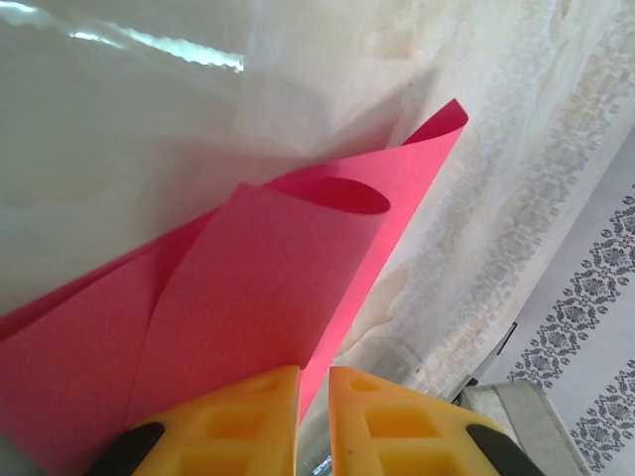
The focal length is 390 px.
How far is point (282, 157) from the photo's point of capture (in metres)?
0.060

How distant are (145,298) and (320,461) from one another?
0.147 m

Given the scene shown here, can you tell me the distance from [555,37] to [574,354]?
0.755m

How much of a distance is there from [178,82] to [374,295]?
0.289 ft

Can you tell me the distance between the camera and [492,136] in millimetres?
125

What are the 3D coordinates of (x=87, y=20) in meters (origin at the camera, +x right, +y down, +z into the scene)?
(-0.020, -0.019, 0.034)

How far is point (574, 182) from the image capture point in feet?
1.146

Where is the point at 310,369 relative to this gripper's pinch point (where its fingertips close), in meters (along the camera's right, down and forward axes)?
(-0.001, -0.003, 0.003)

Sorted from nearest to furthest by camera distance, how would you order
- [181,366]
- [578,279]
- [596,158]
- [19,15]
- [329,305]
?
[19,15] → [181,366] → [329,305] → [596,158] → [578,279]

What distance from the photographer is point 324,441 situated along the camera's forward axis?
0.516 feet

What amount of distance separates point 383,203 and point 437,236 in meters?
0.059

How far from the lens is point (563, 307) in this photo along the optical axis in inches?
27.50

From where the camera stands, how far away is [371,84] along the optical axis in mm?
67

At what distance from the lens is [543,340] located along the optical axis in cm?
73.1

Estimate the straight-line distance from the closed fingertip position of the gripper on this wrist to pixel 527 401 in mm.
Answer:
64

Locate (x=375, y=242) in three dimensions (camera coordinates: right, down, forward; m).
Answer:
(0.015, 0.000, 0.090)

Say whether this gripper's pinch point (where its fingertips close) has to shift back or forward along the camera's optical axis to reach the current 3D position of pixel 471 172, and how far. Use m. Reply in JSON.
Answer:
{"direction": "forward", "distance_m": 0.033}

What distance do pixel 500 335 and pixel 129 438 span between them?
0.629 meters

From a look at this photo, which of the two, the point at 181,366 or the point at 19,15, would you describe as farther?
the point at 181,366

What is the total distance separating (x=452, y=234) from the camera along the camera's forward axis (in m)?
0.146

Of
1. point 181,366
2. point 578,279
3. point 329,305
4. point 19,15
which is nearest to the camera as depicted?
point 19,15

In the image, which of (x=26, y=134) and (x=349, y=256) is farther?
(x=349, y=256)

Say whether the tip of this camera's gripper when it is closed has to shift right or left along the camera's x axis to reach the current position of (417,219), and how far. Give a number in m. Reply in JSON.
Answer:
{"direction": "right", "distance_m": 0.030}

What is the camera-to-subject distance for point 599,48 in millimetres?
171

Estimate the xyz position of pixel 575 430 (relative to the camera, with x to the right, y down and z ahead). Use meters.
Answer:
(0.500, 0.358, 0.729)

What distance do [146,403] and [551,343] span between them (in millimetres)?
832

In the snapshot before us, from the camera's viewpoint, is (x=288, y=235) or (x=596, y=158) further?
(x=596, y=158)
